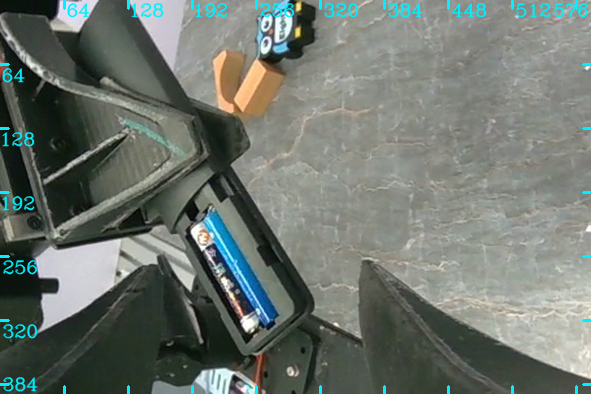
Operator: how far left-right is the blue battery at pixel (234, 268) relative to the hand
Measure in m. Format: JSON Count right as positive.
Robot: {"right_m": -0.009}
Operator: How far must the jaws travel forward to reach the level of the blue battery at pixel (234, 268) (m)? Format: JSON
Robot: {"answer_m": 0.025}
